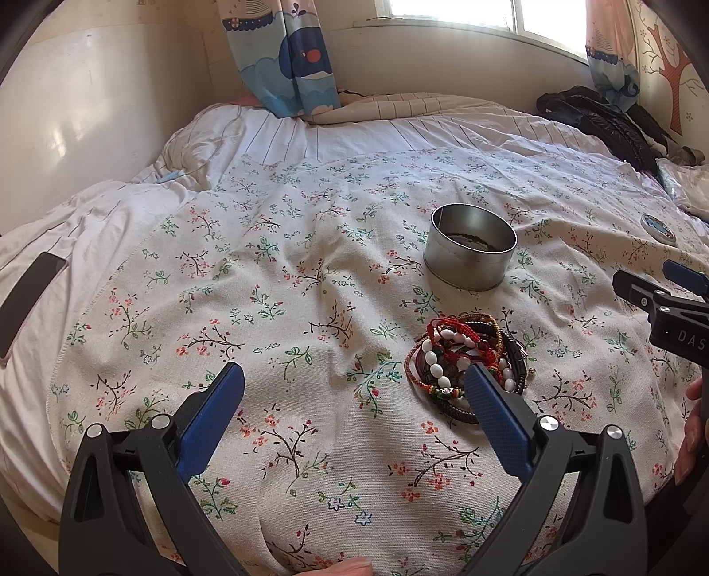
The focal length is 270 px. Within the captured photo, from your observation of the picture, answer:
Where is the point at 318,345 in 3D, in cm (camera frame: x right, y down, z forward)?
(-2.7, 4.7, 21.9)

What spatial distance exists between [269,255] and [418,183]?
26.5cm

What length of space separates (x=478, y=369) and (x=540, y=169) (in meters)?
0.570

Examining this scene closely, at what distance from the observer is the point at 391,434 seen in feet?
0.473

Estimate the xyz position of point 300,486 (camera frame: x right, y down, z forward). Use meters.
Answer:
(-0.031, 0.118, 0.130)

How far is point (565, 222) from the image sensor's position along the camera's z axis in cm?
27.9

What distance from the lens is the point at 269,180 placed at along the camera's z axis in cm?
55.4

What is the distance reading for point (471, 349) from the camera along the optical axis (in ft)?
0.575

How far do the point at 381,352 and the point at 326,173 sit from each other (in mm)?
423

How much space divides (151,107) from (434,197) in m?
0.915

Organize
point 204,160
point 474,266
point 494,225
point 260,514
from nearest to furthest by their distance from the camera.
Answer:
point 260,514 → point 474,266 → point 494,225 → point 204,160

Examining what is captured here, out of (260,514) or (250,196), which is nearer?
(260,514)

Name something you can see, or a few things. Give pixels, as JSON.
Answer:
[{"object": "open round metal tin", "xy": [470, 246]}, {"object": "dark phone", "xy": [27, 292]}]

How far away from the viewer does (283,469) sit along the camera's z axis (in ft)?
0.473

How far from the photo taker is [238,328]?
23.6cm

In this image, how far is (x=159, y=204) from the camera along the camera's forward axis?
1.153 feet

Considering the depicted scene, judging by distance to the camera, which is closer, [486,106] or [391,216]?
[391,216]

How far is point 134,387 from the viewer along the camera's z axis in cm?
16.1
